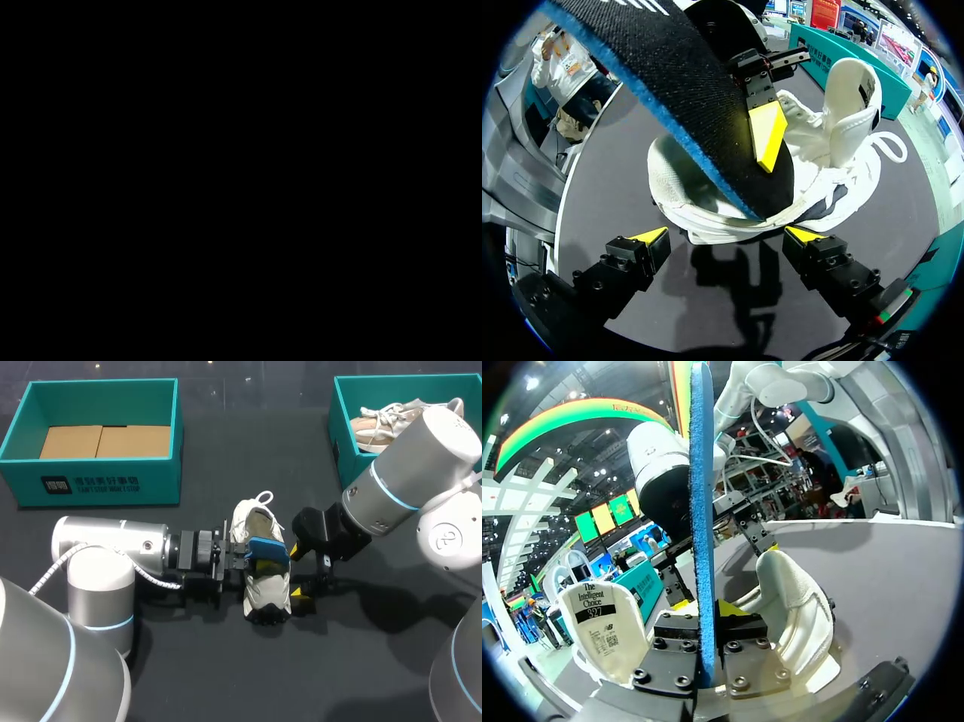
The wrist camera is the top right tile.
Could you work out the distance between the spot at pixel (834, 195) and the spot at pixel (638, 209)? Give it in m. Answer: 0.238 m.
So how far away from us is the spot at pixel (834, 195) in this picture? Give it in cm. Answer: 12.2 cm.
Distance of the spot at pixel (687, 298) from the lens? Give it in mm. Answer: 138 mm.
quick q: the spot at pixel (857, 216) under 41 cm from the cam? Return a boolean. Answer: True
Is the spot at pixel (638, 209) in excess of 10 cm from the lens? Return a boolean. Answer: True
